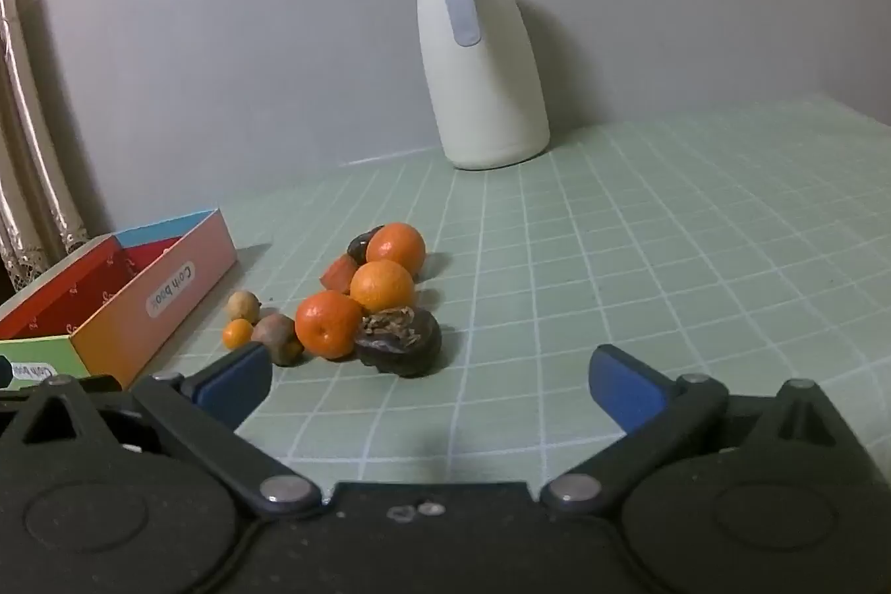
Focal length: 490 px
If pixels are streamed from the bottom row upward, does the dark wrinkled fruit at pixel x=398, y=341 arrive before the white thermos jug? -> yes
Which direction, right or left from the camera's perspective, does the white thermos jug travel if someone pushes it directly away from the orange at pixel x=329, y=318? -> right
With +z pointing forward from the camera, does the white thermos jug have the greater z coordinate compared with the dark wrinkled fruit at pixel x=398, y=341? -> yes
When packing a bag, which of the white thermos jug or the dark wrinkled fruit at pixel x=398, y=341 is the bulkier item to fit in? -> the white thermos jug
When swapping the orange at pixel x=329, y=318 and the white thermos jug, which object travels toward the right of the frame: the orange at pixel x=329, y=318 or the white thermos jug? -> the orange
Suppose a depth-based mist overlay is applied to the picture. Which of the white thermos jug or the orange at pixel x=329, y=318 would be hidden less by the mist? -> the orange
